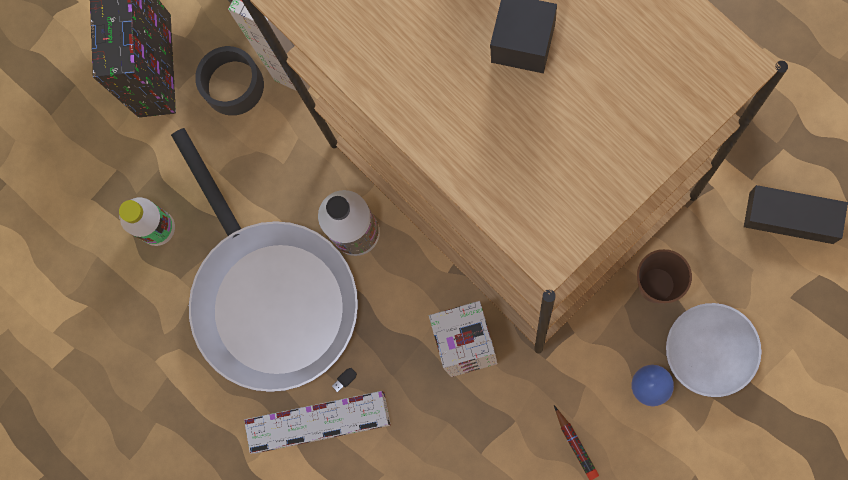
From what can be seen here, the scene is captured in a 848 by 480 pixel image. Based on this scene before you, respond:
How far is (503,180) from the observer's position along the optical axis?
3.743 feet

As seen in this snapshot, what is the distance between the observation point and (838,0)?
1.752m

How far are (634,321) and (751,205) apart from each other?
0.228 metres

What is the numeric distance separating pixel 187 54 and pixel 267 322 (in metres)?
0.427

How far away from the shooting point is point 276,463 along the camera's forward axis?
169.8 centimetres

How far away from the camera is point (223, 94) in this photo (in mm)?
1799

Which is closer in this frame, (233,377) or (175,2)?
(233,377)

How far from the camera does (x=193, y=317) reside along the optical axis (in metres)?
1.701

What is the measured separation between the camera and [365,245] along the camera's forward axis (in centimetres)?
169.2

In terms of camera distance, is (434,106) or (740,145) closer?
(434,106)

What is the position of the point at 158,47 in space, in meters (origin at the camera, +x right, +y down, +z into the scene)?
(-0.382, -0.277, 1.737)

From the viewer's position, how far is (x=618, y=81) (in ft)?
3.769

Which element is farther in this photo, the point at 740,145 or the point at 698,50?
the point at 740,145

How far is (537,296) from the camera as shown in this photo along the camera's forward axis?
4.306 feet

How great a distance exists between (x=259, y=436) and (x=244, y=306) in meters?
0.192

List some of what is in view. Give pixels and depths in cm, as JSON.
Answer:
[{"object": "bottle", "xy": [349, 222], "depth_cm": 159.3}]

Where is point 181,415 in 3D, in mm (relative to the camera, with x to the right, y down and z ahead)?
(-346, 250, 1720)

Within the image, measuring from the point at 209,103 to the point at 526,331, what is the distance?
1.855 feet
